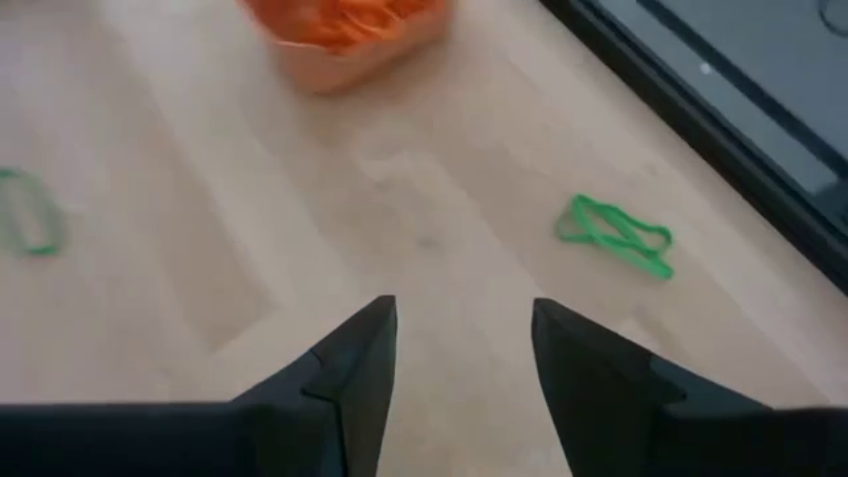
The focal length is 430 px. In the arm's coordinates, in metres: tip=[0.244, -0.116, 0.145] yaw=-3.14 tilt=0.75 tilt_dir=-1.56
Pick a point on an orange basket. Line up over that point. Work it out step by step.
Orange basket: at (325, 66)
Spot straight below the gripper: (448, 372)
Gap right in the picture ≈ -0.079 m
Gap up in the picture ≈ 0.187 m
Picture right, in the arm's axes = (cos(yaw), sin(yaw)) = (cos(-3.14), sin(-3.14)) = (-1.000, -0.002)
Picture up, in the arm's axes = (-sin(yaw), cos(yaw)) = (0.002, -1.000)
Move = gap right * picture right + gap up * picture up = -0.079 * (-1.000, -0.002) + 0.187 * (0.002, -1.000) = (0.079, -0.187) m
Target = tip + move = (0.244, -0.116) + (0.079, -0.187) = (0.323, -0.303) m
Length of the move = sqrt(0.079^2 + (-0.187)^2) = 0.203 m
Lined up already (within 0.02 m)? 0.203 >= 0.02, so no
